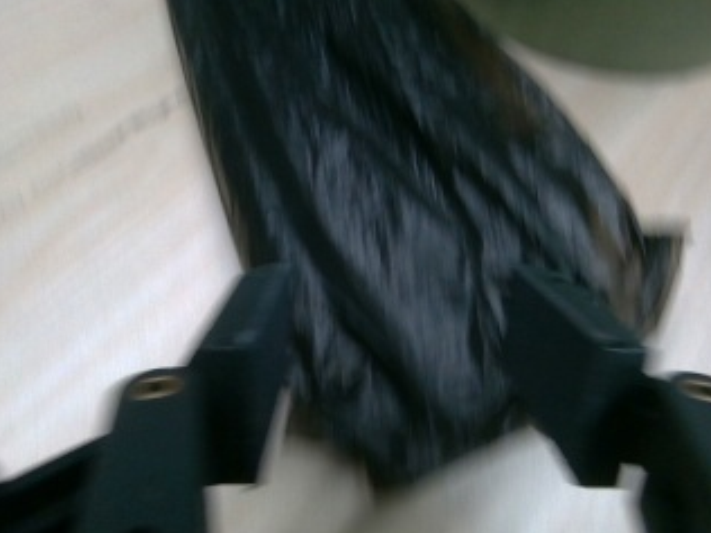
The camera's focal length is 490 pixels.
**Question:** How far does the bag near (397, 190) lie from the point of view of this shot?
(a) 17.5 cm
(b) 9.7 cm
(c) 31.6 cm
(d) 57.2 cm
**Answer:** a

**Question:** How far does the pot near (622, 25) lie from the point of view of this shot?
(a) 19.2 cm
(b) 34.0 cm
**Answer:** a

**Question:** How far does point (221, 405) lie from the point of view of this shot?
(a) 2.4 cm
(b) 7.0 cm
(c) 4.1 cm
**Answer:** b

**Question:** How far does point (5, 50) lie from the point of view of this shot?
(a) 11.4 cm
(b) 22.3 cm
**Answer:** b

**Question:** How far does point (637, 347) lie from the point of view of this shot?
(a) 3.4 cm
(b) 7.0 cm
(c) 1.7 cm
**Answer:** b

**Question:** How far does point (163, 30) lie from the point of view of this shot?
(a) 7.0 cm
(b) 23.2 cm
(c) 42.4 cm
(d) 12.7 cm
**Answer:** b

